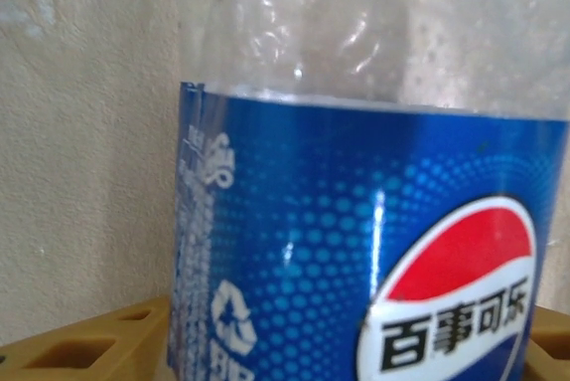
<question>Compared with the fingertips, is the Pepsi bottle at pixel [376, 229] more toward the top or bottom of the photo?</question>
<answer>top</answer>
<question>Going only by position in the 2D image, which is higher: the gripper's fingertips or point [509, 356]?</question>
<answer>the gripper's fingertips</answer>
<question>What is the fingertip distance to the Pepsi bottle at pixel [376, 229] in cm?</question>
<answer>5.6 cm</answer>
